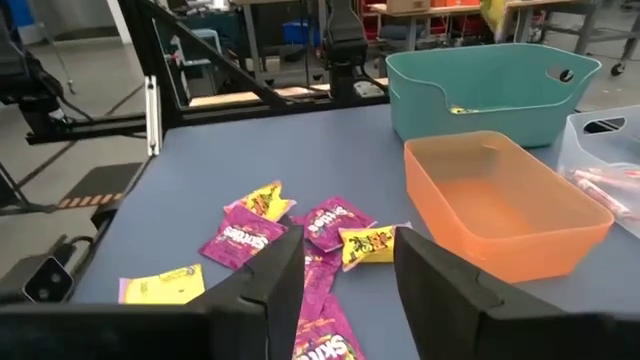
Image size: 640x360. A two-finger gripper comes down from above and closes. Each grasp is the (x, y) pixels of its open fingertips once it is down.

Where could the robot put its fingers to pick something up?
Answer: [[331, 246], [397, 250]]

